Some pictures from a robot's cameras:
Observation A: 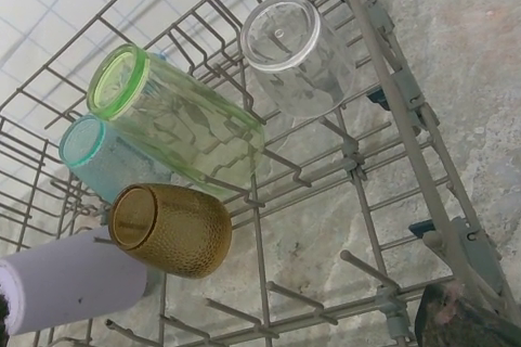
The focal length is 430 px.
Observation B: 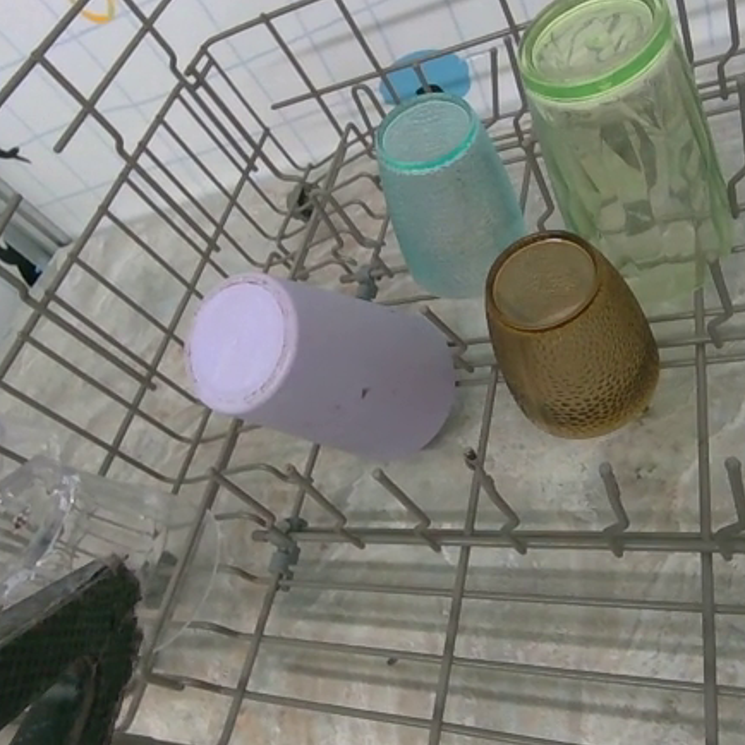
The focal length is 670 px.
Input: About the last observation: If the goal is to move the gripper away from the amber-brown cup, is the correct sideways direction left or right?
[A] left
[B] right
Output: [A]
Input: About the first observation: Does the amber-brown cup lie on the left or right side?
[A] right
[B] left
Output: [B]
